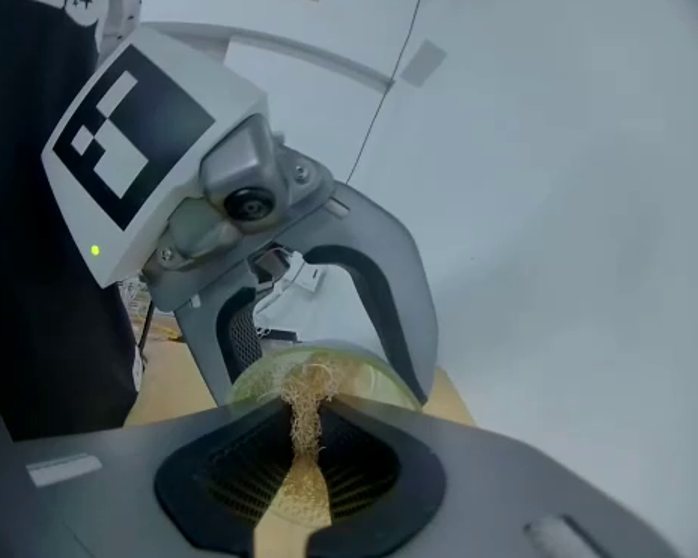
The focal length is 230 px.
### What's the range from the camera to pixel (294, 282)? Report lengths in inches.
42.2

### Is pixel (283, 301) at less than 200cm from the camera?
yep

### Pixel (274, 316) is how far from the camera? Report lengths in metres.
1.204

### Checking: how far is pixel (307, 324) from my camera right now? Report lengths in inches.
47.6

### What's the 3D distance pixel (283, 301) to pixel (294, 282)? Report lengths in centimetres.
17.0

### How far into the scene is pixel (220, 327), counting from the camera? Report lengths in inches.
4.2

